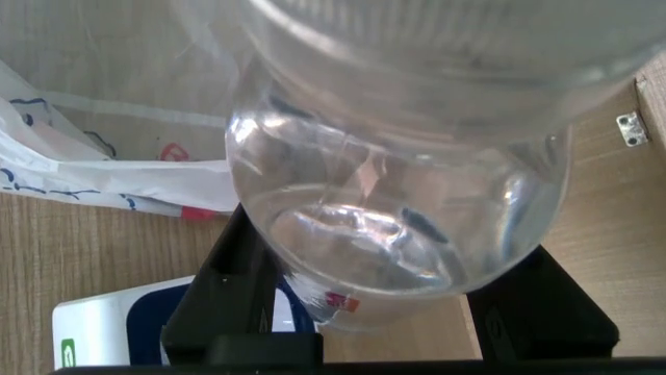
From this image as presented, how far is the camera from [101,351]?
17.2 cm

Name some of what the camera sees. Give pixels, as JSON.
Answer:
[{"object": "clear plastic bottle", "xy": [395, 208]}]
